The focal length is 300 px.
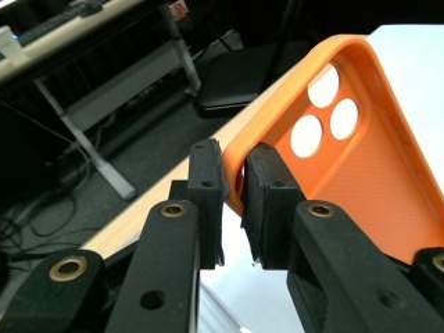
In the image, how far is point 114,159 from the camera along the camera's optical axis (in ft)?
5.565

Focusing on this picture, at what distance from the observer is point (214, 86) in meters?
1.028

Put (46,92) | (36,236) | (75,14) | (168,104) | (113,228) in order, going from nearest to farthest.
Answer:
(113,228)
(75,14)
(46,92)
(36,236)
(168,104)

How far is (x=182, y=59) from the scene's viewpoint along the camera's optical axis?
169.6 cm

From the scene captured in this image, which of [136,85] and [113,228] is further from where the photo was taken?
[136,85]

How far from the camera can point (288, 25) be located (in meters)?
0.729

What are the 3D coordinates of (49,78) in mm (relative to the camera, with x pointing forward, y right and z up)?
(1456, -857, 437)

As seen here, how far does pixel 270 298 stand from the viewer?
0.894 ft

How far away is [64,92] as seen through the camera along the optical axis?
154.9 cm

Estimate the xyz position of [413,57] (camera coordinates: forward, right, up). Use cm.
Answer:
(46.0, 28.7, 16.4)

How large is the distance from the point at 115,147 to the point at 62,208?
0.457 metres

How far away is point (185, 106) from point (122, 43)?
54.9 centimetres

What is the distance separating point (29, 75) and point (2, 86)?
0.075 metres

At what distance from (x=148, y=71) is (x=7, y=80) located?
3.046ft

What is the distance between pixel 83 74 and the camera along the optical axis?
1.612 m

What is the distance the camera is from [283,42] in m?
0.758

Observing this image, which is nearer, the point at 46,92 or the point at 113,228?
the point at 113,228
